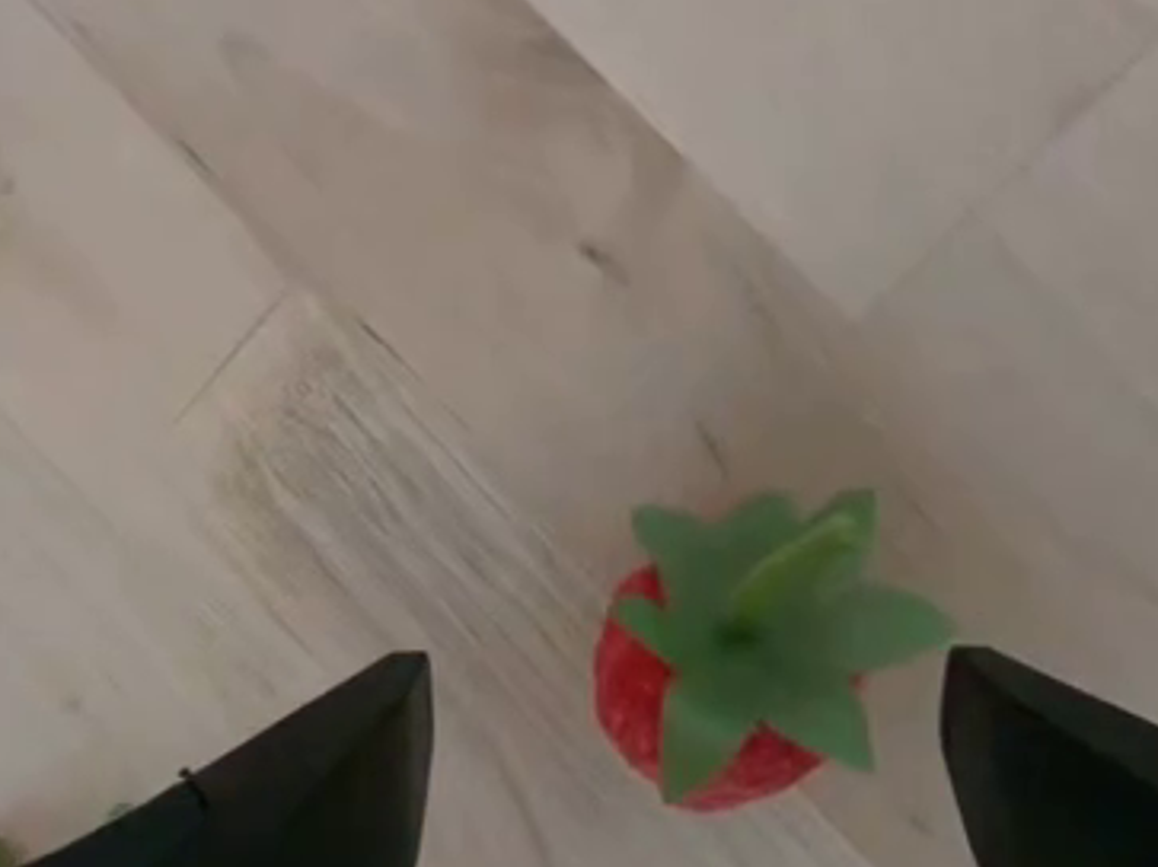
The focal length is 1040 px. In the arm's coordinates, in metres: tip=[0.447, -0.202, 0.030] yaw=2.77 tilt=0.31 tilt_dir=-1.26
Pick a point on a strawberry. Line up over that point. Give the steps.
Strawberry: at (719, 696)
Spot straight below the gripper: (690, 675)
Gap right in the picture ≈ 0.003 m
Gap up in the picture ≈ -0.002 m
Picture right, in the arm's axes = (cos(yaw), sin(yaw)) = (cos(2.77), sin(2.77)) = (-0.932, 0.363)
Picture up, in the arm's axes = (-sin(yaw), cos(yaw)) = (-0.363, -0.932)
Move = gap right × picture right + gap up × picture up = 0.003 × (-0.932, 0.363) + (-0.002) × (-0.363, -0.932) = (-0.002, 0.003) m
Target = tip + move = (0.447, -0.202) + (-0.002, 0.003) = (0.445, -0.199) m
Length of the move = √((-0.002)² + 0.003²) = 0.004 m
Already lined up (within 0.02 m)? 0.004 < 0.02, so yes
